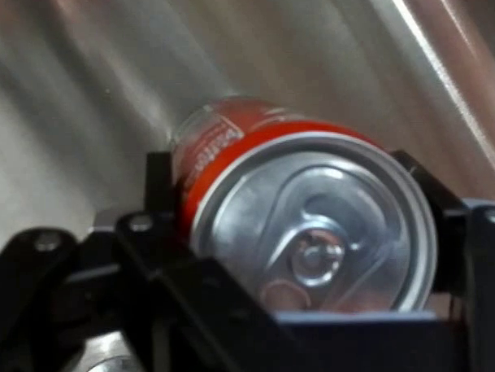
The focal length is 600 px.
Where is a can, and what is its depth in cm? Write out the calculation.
Position in the image: (305, 209)
Edges: (181, 202), (429, 208)
Span in the image = √((429 − 181)² + (208 − 202)²) = 248 px
Physical span ≈ 5.6 cm
Distance = focal length × physical span ÷ span in the image = 600 × 5.6 ÷ 248 = 13.5 cm
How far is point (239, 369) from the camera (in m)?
0.076
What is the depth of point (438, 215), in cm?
13.3
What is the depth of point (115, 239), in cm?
12.0
